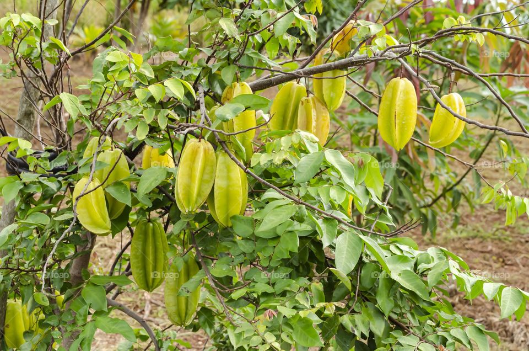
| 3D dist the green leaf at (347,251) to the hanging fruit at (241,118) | 26.8 centimetres |
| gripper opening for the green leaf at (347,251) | 3.3 centimetres |
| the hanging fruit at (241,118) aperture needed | 4.9 centimetres |
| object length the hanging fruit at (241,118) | 11.7 centimetres |
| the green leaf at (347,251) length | 5.6 centimetres |
